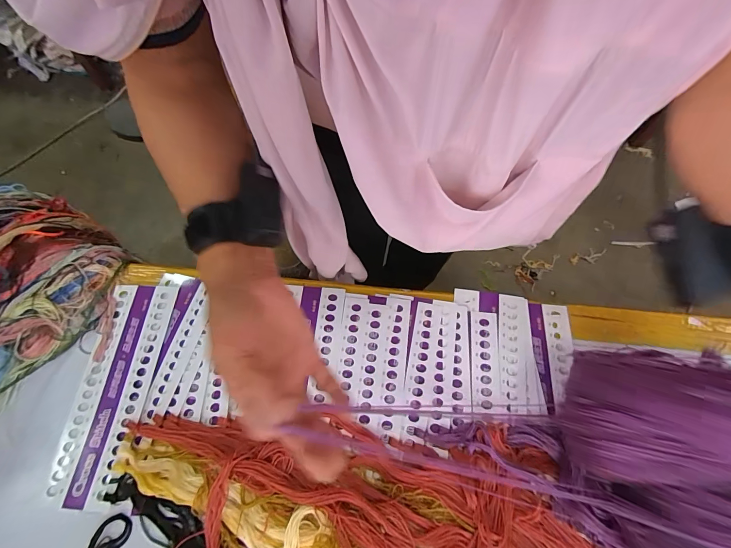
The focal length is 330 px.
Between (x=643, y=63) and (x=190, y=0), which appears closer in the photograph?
(x=643, y=63)

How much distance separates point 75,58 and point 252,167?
182.9 centimetres

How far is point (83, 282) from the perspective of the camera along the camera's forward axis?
42.7 centimetres

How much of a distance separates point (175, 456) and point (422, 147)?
388mm

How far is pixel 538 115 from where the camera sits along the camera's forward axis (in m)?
0.201

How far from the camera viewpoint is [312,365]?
0.948ft

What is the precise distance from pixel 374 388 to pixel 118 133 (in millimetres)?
1721

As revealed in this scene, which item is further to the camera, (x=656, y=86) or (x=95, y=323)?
(x=95, y=323)

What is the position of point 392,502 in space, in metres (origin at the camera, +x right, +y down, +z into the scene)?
(0.026, 0.218, 0.315)

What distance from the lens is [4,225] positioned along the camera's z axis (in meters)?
0.411

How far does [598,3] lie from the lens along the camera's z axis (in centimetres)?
15.7

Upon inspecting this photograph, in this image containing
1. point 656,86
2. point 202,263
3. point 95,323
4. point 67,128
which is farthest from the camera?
point 67,128

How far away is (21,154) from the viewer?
138.1 cm

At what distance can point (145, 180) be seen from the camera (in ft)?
4.269

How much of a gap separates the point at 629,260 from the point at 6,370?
163.1 cm

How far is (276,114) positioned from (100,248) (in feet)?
1.337

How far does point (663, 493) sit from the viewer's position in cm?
25.0

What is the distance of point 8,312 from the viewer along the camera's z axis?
399 mm

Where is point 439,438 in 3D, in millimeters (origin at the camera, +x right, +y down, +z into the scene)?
(80, 177, 356)

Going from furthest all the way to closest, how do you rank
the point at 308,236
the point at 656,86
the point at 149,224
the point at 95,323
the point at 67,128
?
the point at 67,128, the point at 149,224, the point at 95,323, the point at 308,236, the point at 656,86

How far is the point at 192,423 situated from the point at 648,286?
55.21 inches

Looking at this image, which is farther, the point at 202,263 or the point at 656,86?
the point at 202,263

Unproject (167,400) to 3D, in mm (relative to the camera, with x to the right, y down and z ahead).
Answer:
(-225, 144, 377)
